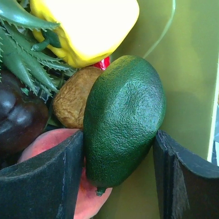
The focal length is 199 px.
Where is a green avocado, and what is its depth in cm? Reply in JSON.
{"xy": [124, 114], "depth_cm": 12.2}
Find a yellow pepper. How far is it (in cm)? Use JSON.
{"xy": [83, 27], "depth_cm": 14.6}
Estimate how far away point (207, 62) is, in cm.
15.3
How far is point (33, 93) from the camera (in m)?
0.156
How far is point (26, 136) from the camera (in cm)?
14.4
